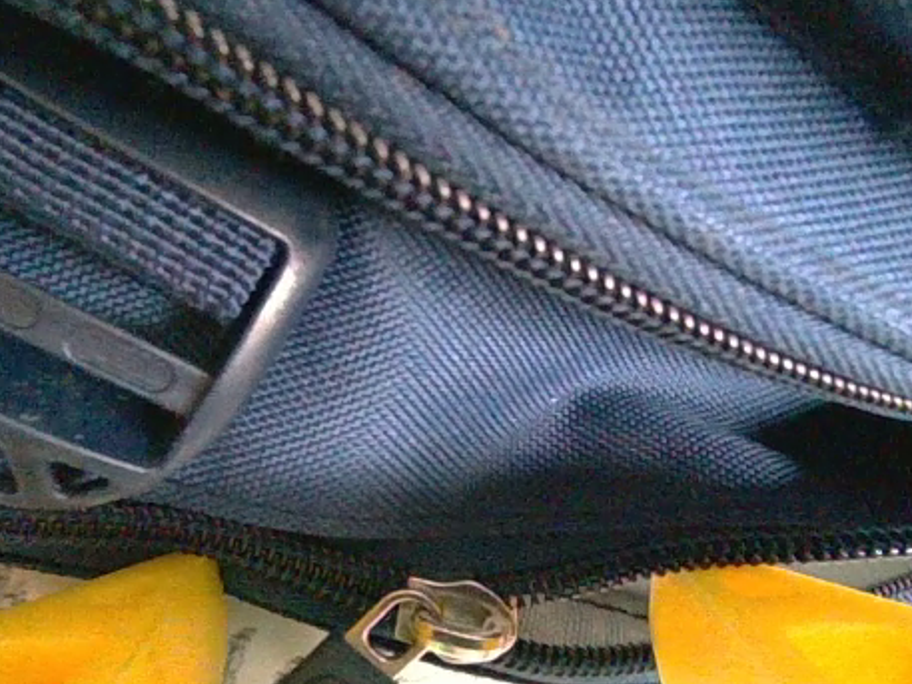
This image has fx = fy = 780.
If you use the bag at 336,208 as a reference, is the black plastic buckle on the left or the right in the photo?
left
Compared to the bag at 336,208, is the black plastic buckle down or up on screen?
down
